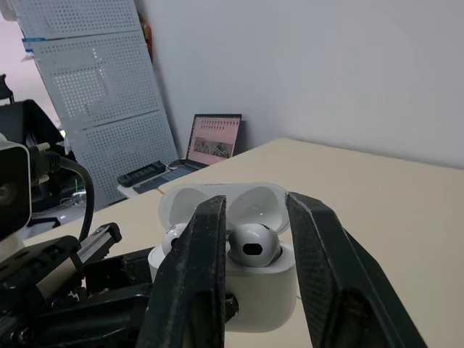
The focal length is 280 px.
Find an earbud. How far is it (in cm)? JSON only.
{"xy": [254, 246], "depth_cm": 10.4}
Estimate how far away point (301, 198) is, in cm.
9.0
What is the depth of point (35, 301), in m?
0.111
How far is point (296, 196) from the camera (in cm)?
9.1
